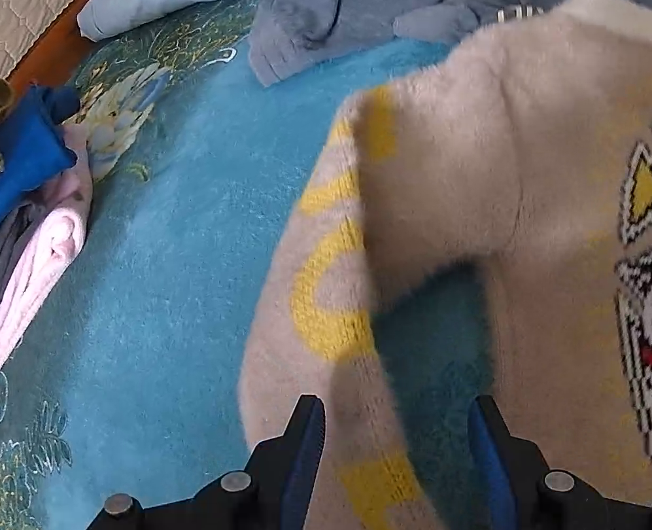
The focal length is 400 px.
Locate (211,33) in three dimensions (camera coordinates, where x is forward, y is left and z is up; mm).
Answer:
(435, 155, 292)

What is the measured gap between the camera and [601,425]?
0.122 metres

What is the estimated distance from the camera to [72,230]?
0.324 m

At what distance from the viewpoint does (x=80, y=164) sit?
1.241ft

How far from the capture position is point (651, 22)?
15.1 centimetres

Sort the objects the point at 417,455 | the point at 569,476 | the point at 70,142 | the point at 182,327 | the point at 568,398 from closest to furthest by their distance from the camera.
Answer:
1. the point at 569,476
2. the point at 568,398
3. the point at 417,455
4. the point at 182,327
5. the point at 70,142

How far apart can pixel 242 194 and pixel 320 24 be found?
164mm

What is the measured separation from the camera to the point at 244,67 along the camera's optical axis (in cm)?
35.5

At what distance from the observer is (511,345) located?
15.1cm

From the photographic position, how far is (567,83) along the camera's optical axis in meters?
0.178

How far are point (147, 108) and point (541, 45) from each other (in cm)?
39.8

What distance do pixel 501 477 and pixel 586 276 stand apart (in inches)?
4.37

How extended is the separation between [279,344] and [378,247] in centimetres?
5.8

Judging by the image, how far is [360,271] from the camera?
0.141m

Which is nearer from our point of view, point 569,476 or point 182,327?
point 569,476

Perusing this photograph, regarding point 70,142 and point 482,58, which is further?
point 70,142

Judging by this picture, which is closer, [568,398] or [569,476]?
[569,476]

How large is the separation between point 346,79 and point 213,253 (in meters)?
0.163

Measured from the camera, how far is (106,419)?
238 millimetres

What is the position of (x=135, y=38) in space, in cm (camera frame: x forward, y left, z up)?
(55.6, 34.4, 39.1)

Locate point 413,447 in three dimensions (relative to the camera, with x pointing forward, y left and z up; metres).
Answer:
(0.162, -0.037, -0.081)

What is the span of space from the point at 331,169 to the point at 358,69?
163mm

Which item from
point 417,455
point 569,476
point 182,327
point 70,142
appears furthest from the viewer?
point 70,142
